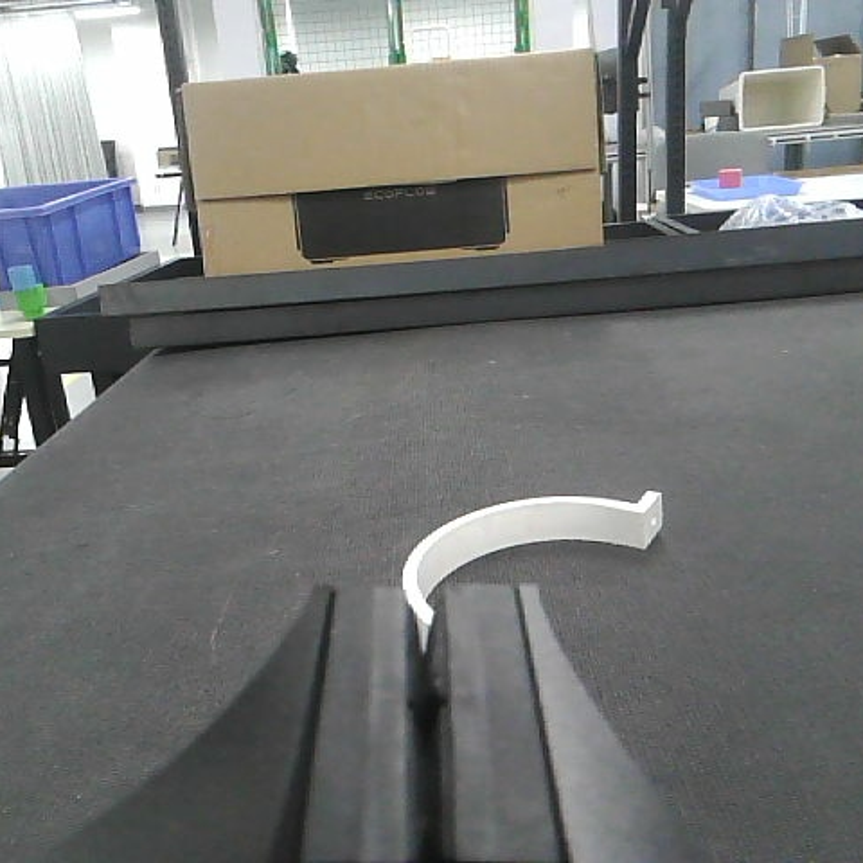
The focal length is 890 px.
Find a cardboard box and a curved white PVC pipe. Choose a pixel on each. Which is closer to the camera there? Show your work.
Cardboard box: at (457, 157), depth ≈ 100.5 cm
Curved white PVC pipe: at (538, 520), depth ≈ 50.4 cm
Depths: 50.4 < 100.5
Closer to the camera: curved white PVC pipe
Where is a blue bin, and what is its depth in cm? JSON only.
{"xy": [71, 229], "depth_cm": 167.3}
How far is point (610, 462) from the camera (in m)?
0.606
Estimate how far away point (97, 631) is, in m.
0.460
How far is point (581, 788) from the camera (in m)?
0.077
